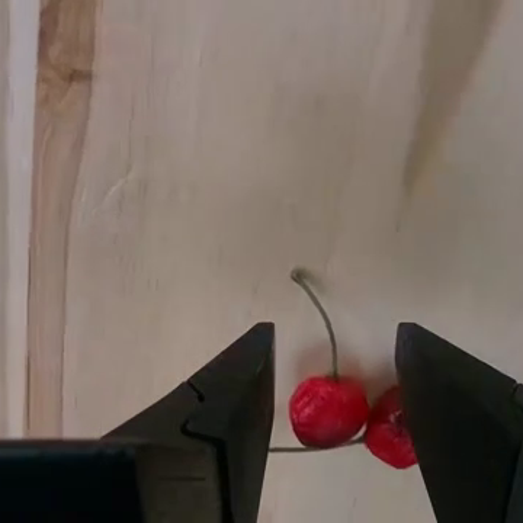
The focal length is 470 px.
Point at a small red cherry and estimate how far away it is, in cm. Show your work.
Location: (390, 443)
Edges: (378, 400), (395, 466)
Span in pixels = √((395 - 378)² + (466 - 400)²) = 68 px
Physical span ≈ 1.9 cm
Depth = focal length · physical span / span in pixels = 470 · 1.9 / 68 = 13.1 cm
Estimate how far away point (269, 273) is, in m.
0.140
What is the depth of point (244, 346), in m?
0.091
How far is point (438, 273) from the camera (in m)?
0.136
